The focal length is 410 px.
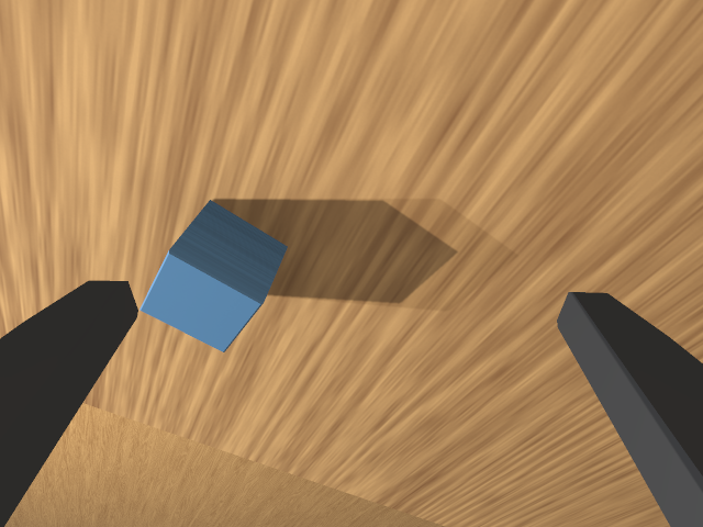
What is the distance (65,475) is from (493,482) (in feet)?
7.766

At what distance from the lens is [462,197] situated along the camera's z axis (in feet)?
0.529

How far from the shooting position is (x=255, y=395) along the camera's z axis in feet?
0.862

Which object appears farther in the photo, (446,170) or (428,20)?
(446,170)

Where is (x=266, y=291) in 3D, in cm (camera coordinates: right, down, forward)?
(-3.3, 1.1, 16.1)

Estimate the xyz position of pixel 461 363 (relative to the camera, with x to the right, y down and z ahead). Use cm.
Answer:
(5.9, 5.3, 22.0)

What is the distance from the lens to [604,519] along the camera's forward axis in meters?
0.304

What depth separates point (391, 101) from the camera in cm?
14.3

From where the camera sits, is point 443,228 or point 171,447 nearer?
point 443,228

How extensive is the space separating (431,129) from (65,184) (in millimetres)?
158

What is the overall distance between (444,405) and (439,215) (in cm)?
13.0

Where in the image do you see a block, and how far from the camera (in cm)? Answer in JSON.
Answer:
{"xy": [214, 277], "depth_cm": 15.1}

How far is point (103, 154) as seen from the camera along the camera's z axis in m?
0.170

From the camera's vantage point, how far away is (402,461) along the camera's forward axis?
0.949ft

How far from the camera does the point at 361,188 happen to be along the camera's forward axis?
0.164 meters

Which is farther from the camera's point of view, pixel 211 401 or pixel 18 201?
pixel 211 401

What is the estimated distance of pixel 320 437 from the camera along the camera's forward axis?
28.3cm
